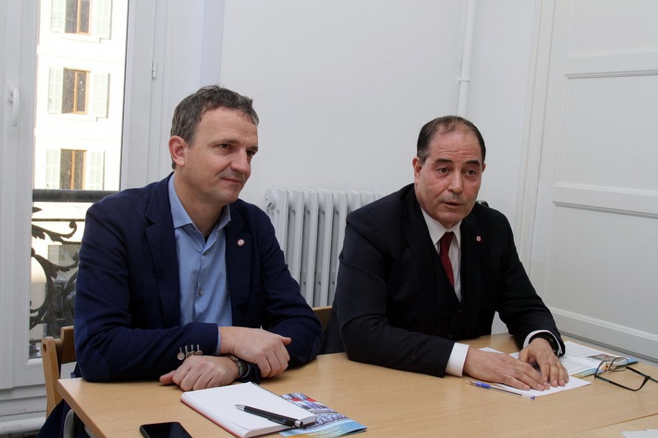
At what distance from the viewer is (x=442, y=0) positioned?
3941 mm

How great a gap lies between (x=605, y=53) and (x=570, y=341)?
1.83 m

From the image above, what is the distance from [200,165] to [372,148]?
2.03m

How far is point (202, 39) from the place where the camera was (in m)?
3.13

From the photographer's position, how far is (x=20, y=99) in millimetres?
2769

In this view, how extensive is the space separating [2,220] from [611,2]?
3.14 metres

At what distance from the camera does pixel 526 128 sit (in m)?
3.81

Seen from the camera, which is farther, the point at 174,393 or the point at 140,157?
the point at 140,157

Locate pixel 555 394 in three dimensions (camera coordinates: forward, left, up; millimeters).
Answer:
(1673, -579, -449)

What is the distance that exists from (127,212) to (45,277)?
1.43 metres

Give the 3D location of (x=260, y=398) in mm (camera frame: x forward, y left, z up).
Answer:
(1436, 150, -394)

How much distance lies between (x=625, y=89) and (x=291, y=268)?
6.32 ft

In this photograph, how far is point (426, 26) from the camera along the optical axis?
3.90m

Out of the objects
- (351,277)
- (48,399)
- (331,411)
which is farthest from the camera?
(351,277)

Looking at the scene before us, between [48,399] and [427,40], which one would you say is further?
[427,40]

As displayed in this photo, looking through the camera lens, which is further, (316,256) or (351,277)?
(316,256)

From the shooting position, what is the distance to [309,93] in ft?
11.4

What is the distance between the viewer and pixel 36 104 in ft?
9.32

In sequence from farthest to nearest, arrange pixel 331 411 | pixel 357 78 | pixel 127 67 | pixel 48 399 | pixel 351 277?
1. pixel 357 78
2. pixel 127 67
3. pixel 351 277
4. pixel 48 399
5. pixel 331 411

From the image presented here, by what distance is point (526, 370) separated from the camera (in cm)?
174

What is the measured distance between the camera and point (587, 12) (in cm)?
352

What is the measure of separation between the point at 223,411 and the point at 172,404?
0.42 feet

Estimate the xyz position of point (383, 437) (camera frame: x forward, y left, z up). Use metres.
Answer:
(1.29, -0.11, -0.43)
